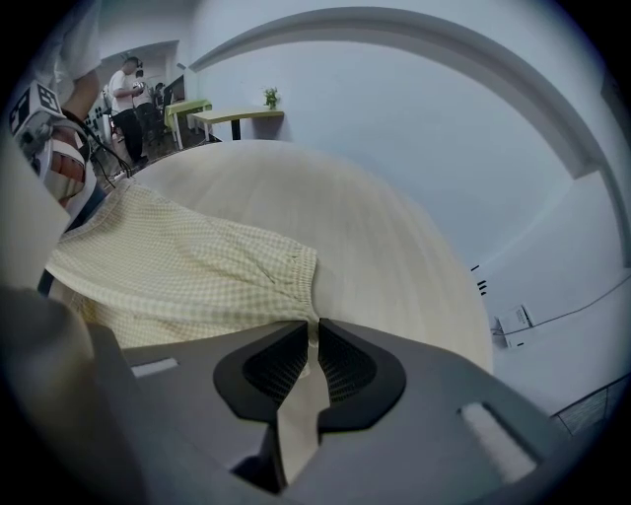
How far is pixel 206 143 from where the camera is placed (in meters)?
1.95

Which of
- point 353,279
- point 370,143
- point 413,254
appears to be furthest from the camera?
point 370,143

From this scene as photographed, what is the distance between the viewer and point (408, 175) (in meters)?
0.69

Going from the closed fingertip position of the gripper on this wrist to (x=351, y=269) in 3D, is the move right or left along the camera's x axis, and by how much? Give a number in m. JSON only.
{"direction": "right", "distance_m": 0.054}

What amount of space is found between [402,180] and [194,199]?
35.96 inches

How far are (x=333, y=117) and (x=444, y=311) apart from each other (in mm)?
1094

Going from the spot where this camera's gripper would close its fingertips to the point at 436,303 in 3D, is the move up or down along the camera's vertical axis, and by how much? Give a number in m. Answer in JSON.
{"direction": "down", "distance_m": 0.037}

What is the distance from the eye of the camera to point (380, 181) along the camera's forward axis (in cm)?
40.8

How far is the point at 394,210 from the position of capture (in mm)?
325

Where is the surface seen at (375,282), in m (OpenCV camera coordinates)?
(0.080, 0.048, 0.197)

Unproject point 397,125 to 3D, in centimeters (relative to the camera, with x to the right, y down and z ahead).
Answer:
(41.2, -62.5, 58.1)

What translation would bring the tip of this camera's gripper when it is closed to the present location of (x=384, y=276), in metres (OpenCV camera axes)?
(0.105, -0.011, 0.100)

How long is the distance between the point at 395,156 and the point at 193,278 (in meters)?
0.94

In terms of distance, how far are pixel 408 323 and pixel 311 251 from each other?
0.16 metres

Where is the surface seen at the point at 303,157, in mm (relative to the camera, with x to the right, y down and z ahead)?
(-40, -259, 387)

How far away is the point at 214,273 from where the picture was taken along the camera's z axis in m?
0.14

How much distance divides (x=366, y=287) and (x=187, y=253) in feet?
0.73

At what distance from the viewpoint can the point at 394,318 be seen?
171mm

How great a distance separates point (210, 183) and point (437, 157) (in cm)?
90.7

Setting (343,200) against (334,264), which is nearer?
(334,264)

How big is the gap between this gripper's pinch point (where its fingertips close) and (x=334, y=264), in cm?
10.2

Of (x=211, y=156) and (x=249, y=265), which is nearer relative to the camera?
(x=249, y=265)

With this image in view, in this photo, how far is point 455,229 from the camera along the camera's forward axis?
2.119ft

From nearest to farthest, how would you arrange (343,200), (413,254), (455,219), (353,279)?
(353,279), (413,254), (343,200), (455,219)

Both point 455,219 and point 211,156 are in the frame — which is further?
point 455,219

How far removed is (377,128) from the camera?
0.66 metres

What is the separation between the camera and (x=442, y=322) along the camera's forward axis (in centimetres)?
18.0
